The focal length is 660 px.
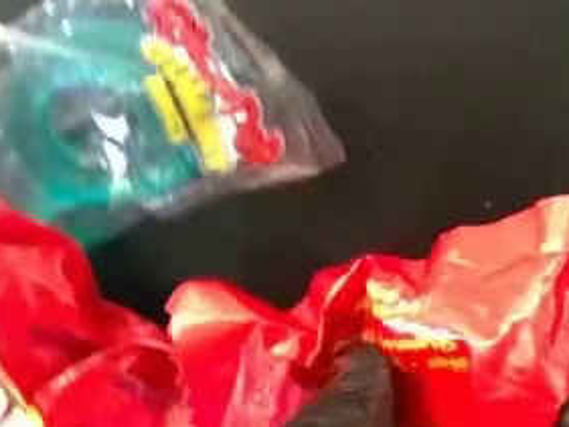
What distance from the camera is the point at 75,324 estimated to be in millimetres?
98

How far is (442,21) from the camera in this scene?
0.090m

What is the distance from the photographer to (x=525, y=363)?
0.077 meters

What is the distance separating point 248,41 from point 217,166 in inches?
0.69

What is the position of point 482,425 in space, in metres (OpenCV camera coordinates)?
(0.026, 0.028, 0.080)

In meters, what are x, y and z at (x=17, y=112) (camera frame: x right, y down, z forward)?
(-0.036, -0.014, 0.099)

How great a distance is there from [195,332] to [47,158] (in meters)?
0.032

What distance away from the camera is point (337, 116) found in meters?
0.096

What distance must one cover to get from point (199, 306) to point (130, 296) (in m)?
0.016

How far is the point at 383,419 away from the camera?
7.8 centimetres

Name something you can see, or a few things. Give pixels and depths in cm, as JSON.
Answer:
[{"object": "red candy", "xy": [491, 340], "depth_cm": 7.9}]

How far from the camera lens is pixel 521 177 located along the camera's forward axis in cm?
9.4

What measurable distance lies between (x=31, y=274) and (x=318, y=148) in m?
0.043

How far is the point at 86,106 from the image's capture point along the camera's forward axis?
9.6cm

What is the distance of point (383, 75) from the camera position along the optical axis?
9.3 cm
